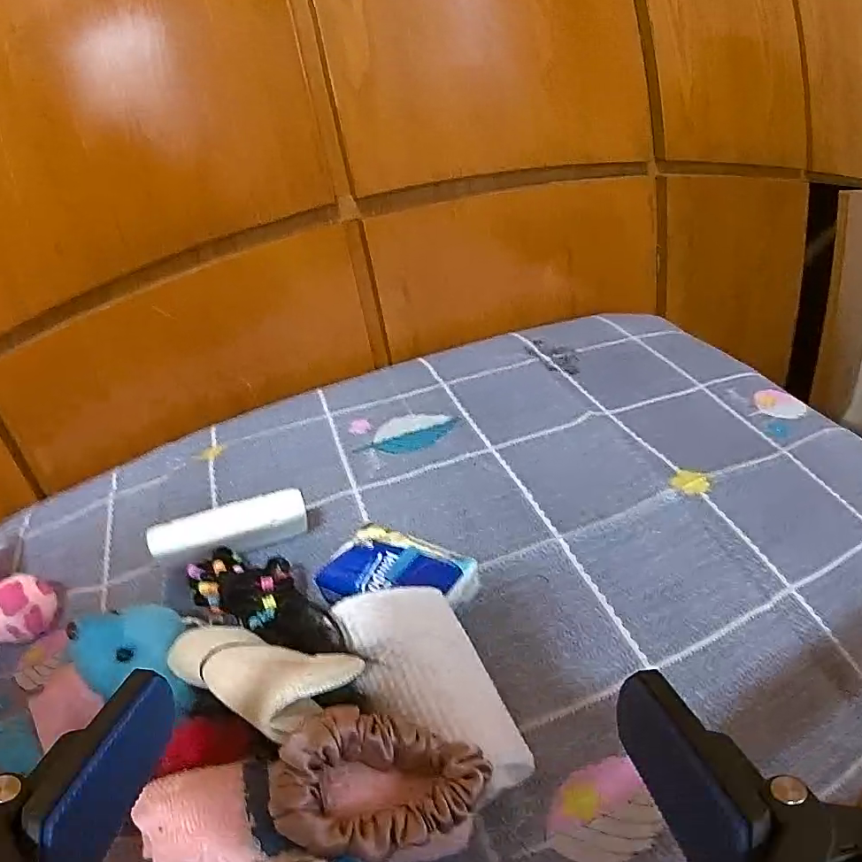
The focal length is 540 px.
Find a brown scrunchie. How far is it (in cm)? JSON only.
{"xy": [381, 780], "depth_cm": 17.1}
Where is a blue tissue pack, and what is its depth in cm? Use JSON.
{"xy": [399, 572], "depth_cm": 28.4}
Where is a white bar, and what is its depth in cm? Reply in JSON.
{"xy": [227, 525], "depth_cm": 30.5}
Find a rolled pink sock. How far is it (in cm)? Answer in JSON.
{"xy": [196, 824], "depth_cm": 15.4}
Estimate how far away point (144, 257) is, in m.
0.41
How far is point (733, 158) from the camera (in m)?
0.51
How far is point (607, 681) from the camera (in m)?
0.24
